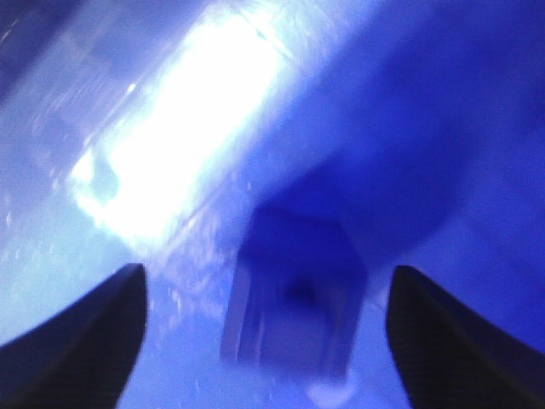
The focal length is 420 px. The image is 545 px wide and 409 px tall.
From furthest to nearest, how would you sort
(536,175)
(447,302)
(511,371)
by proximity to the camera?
1. (536,175)
2. (447,302)
3. (511,371)

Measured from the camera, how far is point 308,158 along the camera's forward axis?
160mm

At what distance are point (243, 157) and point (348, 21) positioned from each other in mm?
62

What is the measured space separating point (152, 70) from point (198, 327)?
10.1 centimetres

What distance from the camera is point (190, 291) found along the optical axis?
0.166m

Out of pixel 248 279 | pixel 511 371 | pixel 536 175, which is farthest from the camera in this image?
pixel 536 175

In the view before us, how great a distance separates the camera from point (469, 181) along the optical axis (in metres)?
0.161

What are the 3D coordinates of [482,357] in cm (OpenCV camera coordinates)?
(3.6, 2.9, 7.3)

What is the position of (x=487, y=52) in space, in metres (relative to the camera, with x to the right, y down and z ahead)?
(0.079, -0.051, 0.156)

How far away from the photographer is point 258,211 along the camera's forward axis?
167 mm

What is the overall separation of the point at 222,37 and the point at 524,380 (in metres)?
0.131

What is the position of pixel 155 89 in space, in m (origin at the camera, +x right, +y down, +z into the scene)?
(-0.043, -0.037, 0.155)

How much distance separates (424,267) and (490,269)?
23mm

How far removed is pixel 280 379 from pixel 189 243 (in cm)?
6.6

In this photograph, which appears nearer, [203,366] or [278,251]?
[278,251]

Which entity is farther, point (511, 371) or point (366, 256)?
point (366, 256)

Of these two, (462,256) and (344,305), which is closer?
(344,305)

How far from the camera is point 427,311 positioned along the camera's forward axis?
0.310 feet

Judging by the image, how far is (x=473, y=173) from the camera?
6.34 inches

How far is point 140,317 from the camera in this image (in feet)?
0.370

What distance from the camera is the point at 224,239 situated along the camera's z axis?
0.536 feet

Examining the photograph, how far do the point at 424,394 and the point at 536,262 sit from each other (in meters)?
0.093

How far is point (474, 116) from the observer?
0.160 meters
